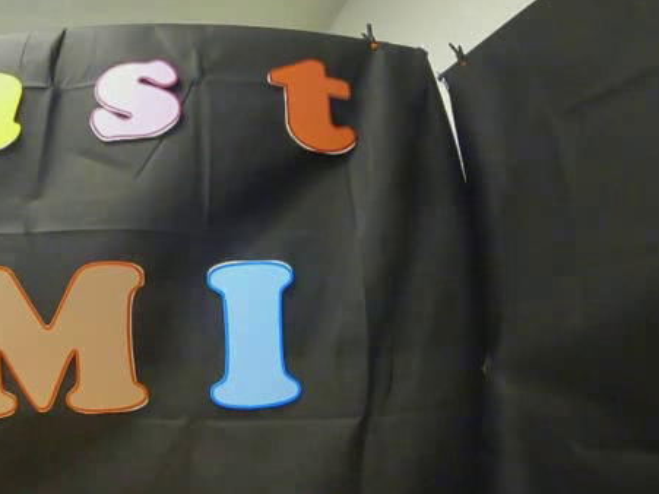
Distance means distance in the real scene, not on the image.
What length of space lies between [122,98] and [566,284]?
100.5 cm

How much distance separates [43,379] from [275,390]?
41.3cm

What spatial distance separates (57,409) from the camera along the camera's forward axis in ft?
2.221

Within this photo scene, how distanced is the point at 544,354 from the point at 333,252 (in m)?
0.459

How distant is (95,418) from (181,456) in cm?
16.9

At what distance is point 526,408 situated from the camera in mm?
810

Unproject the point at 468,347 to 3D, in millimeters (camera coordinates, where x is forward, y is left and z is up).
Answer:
(927, -288, -207)

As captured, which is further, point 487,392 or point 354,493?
point 487,392

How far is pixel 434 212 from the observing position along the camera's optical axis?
1.034 m

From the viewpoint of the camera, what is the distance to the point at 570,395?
73.6cm

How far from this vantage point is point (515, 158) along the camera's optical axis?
0.978 meters

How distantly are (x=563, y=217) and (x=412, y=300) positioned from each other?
357 millimetres

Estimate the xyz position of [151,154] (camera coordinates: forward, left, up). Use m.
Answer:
(0.938, 0.352, 0.229)

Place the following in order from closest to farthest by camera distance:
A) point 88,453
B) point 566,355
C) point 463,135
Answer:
point 88,453
point 566,355
point 463,135

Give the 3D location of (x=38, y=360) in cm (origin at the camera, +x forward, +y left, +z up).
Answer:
(69.9, 49.6, -21.4)

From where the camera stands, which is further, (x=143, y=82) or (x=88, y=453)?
(x=143, y=82)

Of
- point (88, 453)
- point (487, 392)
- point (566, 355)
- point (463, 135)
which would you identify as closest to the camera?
point (88, 453)

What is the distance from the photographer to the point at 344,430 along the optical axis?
0.794 m

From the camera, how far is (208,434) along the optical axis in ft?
2.407

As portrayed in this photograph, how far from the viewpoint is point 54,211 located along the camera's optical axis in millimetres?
823

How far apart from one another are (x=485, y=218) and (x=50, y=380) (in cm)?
94.6

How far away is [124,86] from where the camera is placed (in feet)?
3.303
